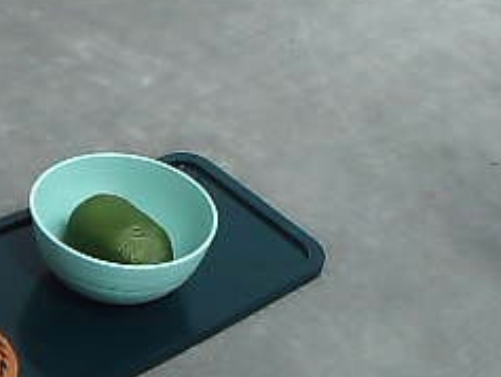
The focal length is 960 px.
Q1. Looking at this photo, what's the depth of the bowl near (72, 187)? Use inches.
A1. 25.5 inches

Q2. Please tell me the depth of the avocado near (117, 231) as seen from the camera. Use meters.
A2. 0.621 meters

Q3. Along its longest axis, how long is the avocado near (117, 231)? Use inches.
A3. 2.8 inches

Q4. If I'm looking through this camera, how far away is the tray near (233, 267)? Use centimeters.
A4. 67.4 centimeters

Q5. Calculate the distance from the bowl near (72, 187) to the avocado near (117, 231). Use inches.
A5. 2.0 inches

